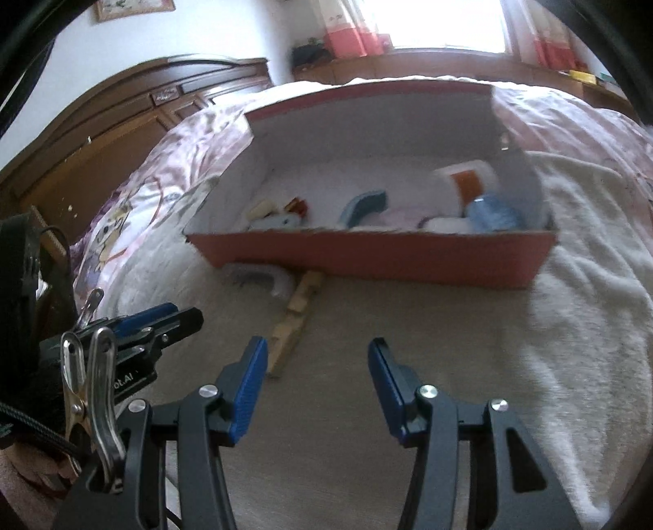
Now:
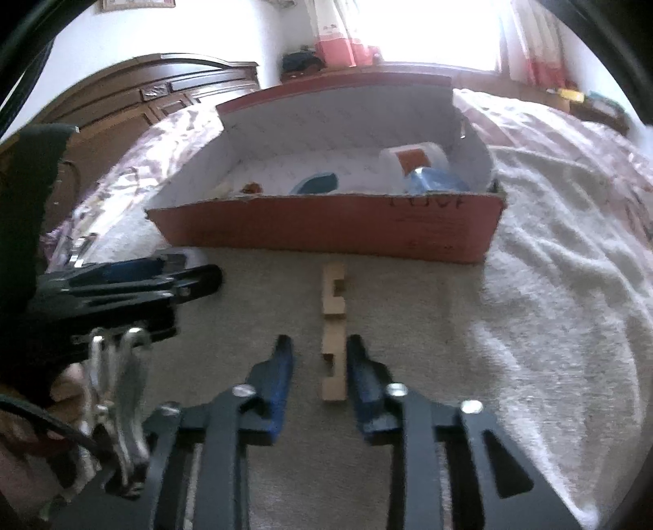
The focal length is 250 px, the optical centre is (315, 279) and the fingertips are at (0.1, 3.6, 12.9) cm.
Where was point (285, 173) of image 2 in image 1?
[325, 185]
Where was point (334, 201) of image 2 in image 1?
[402, 238]
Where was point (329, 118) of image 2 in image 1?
[367, 126]
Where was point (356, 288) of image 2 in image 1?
[413, 316]
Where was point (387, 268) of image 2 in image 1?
[443, 296]
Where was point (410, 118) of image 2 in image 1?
[450, 128]
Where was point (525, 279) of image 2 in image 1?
[565, 301]
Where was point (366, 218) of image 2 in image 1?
[430, 253]
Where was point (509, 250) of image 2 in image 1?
[552, 272]
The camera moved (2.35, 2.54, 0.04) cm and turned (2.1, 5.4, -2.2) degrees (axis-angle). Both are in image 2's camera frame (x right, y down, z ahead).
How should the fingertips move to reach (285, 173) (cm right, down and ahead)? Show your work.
In image 1: (325, 185)
Lens distortion: too large to triangulate
Depth by eye ≈ 25.1 cm
Right of the camera ≈ -3.3 cm
Down from the camera ≈ -11.4 cm
Offset = (right, down, depth) - fingertips = (-3.3, -11.4, 25.1) - (0.1, 3.6, 12.9) = (-3.4, -15.0, 12.2) cm
Between the fingers? no
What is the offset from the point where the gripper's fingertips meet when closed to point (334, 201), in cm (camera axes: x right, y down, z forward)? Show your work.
In image 1: (402, 238)
Lens distortion: small
Corrected for the turn = (402, 238) rotated by (-2.1, -5.4, 2.2) degrees = (377, 251)
Shift in y = 251 - 201 = 50 px
Pixels from centre = 251 - 279 = -28 px
Depth = (focal length × move down - pixels from centre × move ahead) / shift = (250 × 2.54 - (-28) × 0.04) / 50 = (635 - (-1.12)) / 50 = 636.12 / 50 = 12.7 cm
Right of the camera = (x - centre x) × depth / focal length = (334 - 315) × 12.7 / 250 = 1.0 cm
Down from the camera = (y - centre y) × depth / focal length = (201 - 279) × 12.7 / 250 = -4.0 cm
Offset = (right, down, depth) - fingertips = (1.0, -4.0, 12.7) - (0.1, 3.6, 12.9) = (0.9, -7.6, -0.2) cm
Between the fingers? no
